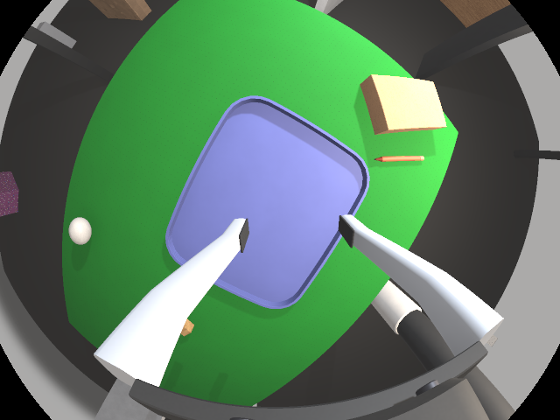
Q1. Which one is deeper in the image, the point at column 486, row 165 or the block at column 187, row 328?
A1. The point at column 486, row 165.

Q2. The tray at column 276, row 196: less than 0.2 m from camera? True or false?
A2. False.

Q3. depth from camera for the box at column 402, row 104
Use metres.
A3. ~0.240 m.

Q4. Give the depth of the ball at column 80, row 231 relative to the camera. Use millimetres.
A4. ~228 mm.

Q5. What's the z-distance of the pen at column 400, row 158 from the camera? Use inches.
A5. ~11.4 in.

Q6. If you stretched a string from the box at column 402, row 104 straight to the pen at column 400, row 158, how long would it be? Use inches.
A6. ~3.8 in.

